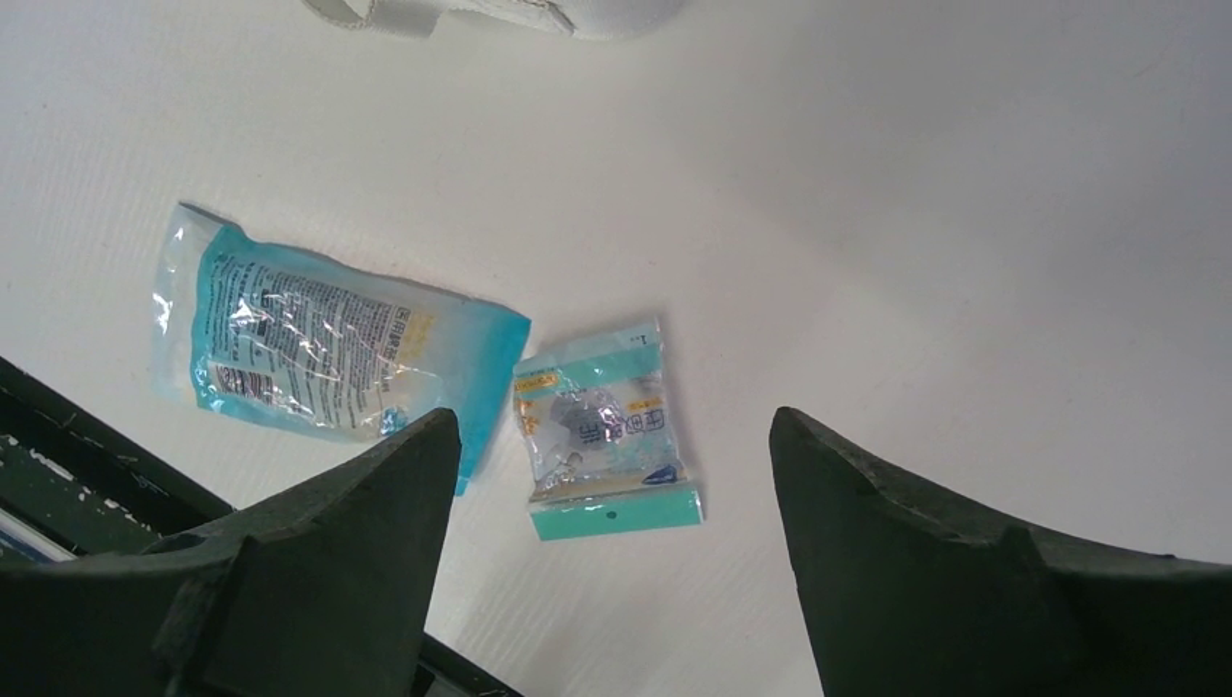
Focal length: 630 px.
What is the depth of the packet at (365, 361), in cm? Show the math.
True size ≈ 17.4 cm
Opposite edges: (154, 291), (500, 407)
Size in pixels = √((500 − 154)² + (407 − 291)²) = 365 px
Distance = focal length × true size / size in pixels = 630 × 17.4 / 365 = 30.0 cm
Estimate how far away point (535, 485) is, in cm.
27.2
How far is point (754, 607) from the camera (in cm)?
29.5
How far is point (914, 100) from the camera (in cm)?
23.0
